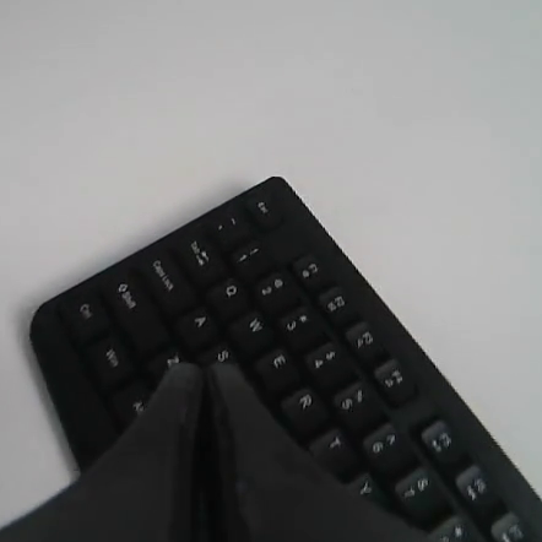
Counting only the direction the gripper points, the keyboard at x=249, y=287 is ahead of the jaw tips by 14.7 centimeters.
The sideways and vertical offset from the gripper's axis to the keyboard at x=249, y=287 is 2.4 centimeters to the right and 2.7 centimeters down.
